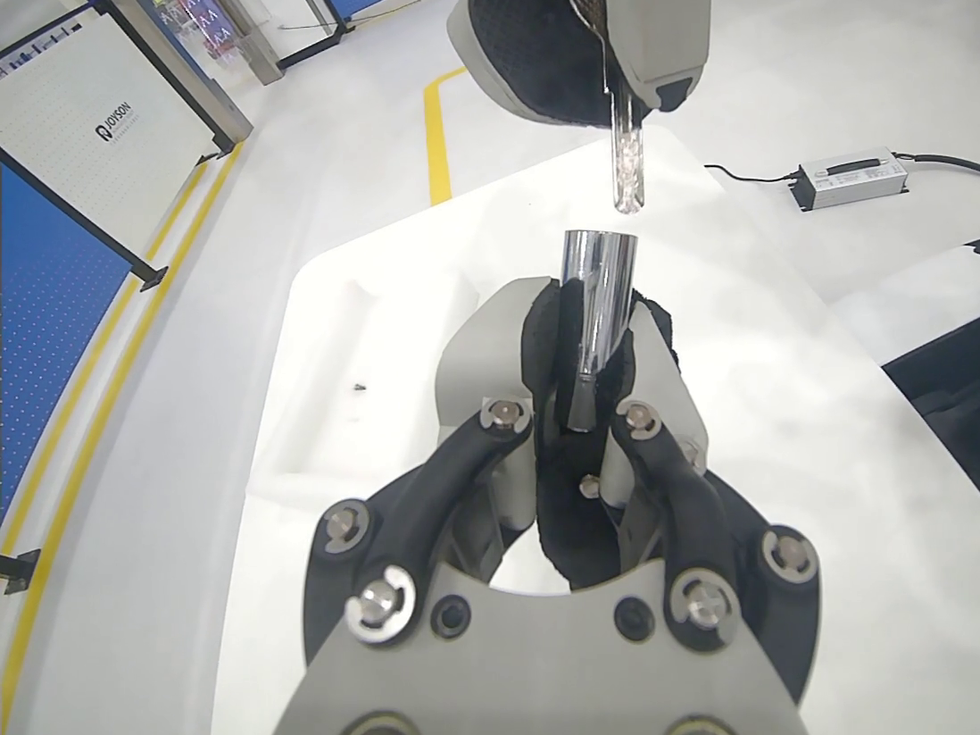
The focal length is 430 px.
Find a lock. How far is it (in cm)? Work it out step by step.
Pixel: (598, 291)
Edges: (585, 432), (601, 231)
Size in the image = √((601 - 585)² + (432 - 231)²) = 202 px
Real size ≈ 5.0 cm
Depth = focal length · real size / size in the image = 430 · 5.0 / 202 = 10.6 cm
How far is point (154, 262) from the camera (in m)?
2.370
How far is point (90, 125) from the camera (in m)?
2.123
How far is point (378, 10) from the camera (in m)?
4.176
